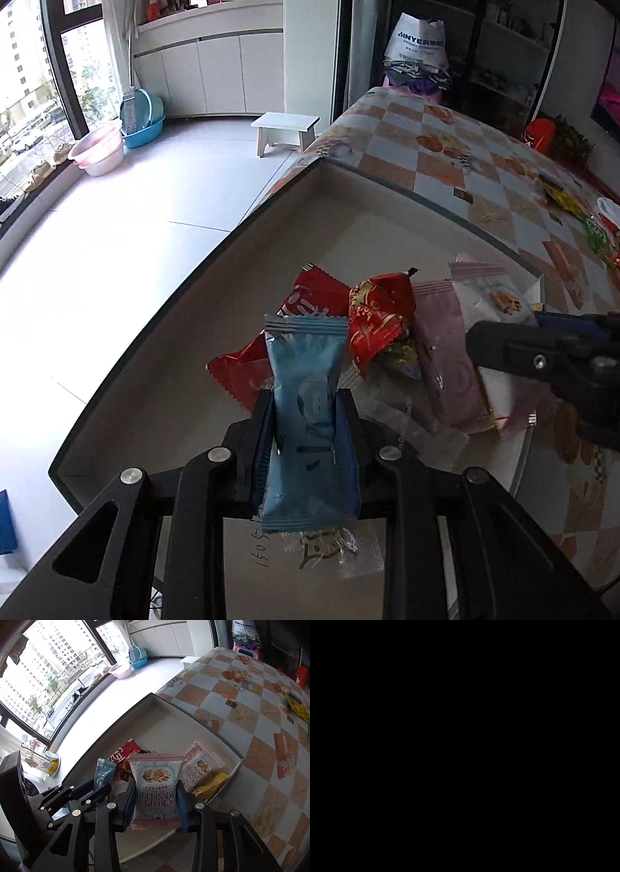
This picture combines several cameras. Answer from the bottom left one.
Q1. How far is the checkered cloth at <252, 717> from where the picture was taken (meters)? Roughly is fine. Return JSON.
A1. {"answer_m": 0.18}

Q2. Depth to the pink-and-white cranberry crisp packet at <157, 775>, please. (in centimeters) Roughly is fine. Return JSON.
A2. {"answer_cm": 11}

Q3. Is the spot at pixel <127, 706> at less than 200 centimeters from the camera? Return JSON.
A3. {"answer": true}

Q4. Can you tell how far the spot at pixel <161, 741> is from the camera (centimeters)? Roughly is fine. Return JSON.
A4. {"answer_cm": 21}

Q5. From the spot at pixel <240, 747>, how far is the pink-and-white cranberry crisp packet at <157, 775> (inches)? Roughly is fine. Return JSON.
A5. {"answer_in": 6}

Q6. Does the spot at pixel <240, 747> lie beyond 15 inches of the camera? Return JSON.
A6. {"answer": false}

